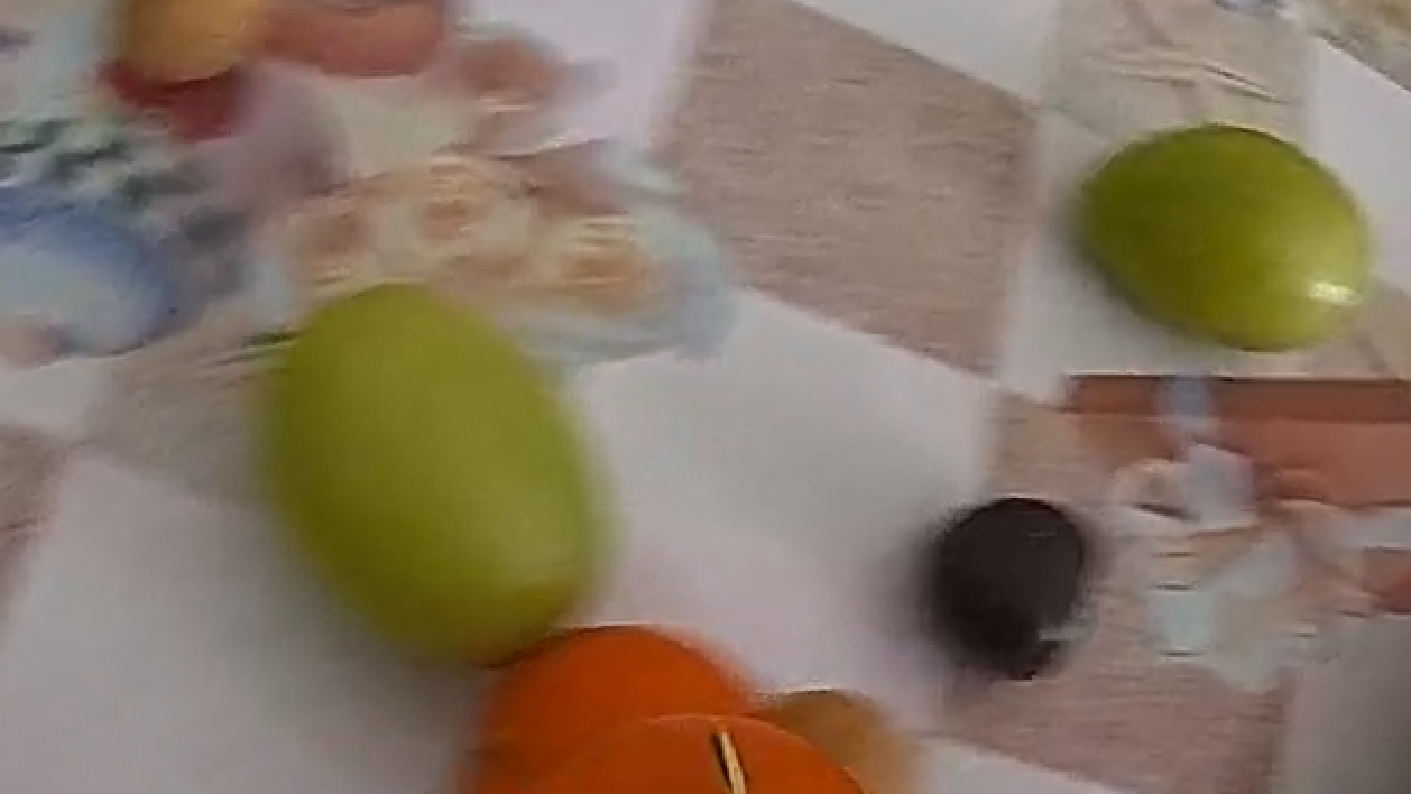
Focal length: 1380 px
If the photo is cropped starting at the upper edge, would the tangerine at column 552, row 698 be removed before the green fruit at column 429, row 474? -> no
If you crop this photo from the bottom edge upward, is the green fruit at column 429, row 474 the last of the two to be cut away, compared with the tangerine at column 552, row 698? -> yes
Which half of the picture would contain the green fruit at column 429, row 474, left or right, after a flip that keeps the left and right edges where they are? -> left
